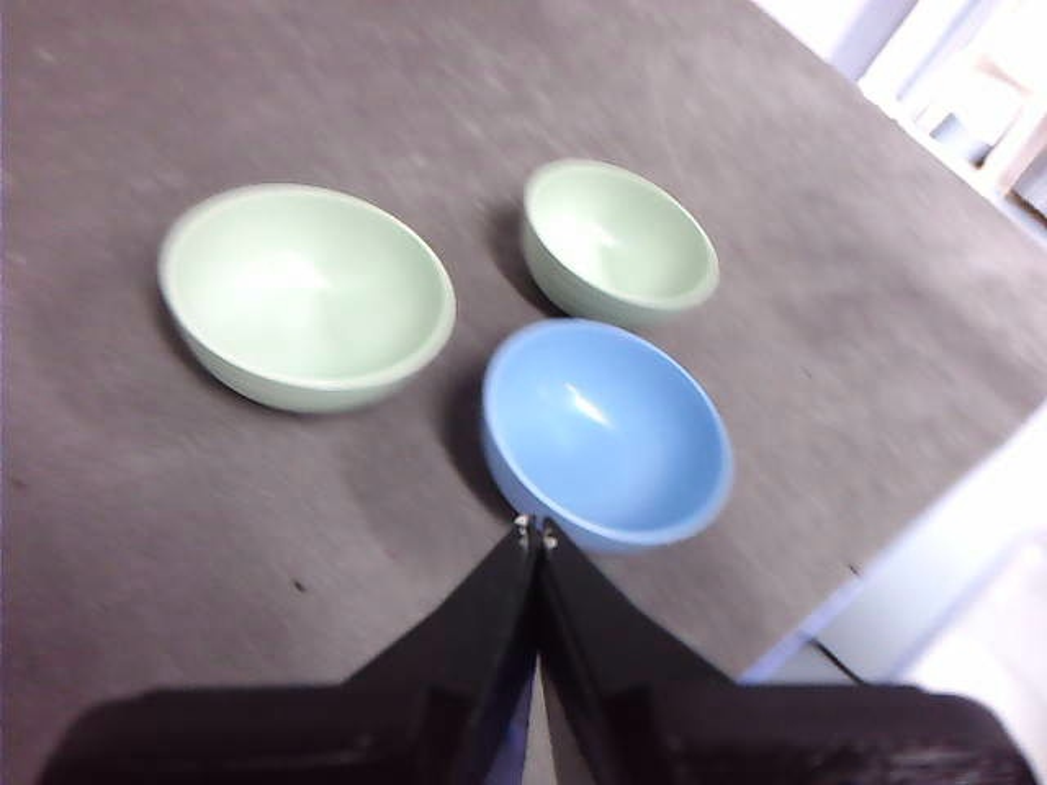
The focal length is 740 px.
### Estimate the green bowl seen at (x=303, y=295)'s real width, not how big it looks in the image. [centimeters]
about 13.9 centimetres

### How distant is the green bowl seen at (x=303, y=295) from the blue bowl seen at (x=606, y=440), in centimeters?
about 19.5 centimetres

